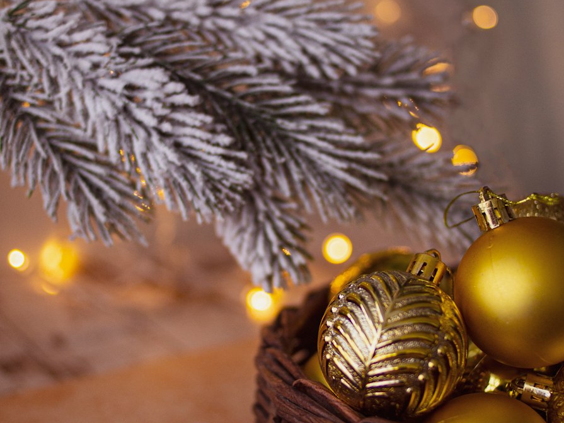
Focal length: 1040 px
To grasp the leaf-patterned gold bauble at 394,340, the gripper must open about 5.7 cm.
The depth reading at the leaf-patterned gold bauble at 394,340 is 39.5 cm.
